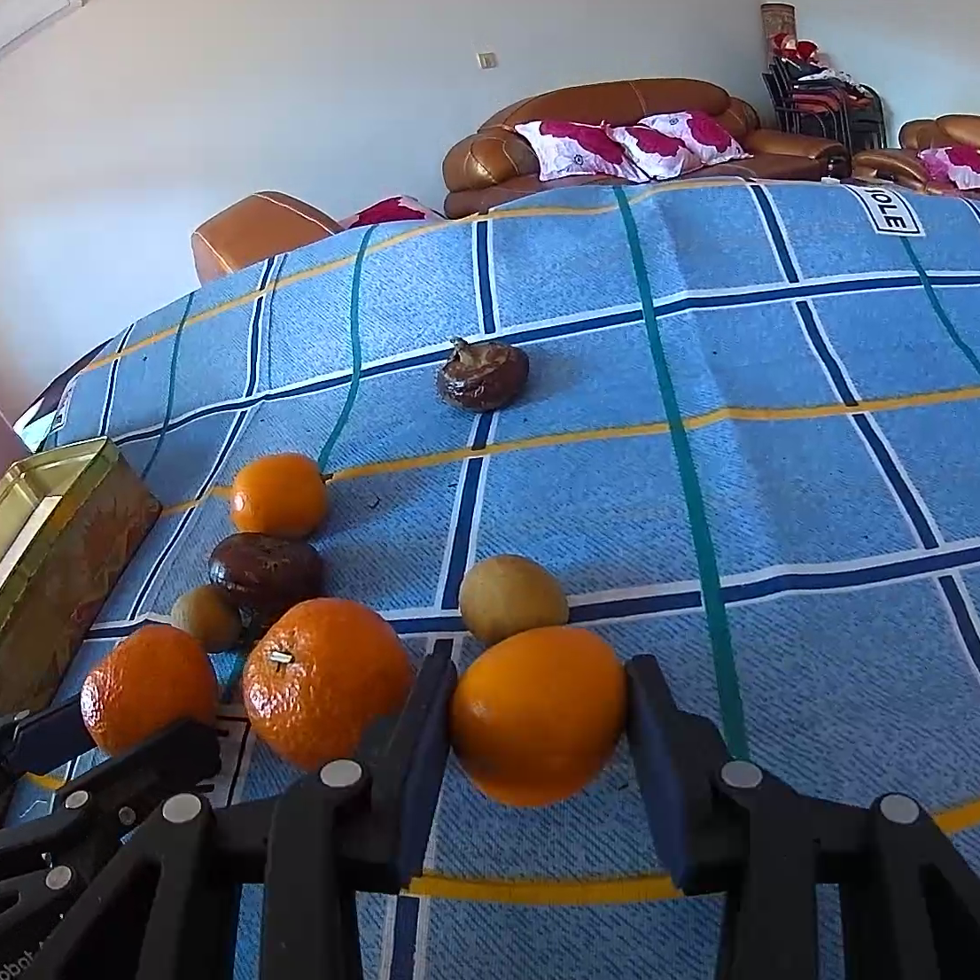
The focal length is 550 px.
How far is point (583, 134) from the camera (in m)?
1.858
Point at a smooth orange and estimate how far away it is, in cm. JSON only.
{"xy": [540, 704], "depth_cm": 9.7}
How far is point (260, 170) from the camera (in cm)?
173.9
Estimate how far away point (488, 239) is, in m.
0.259
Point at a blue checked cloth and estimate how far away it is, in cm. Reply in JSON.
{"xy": [906, 493], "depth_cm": 15.6}
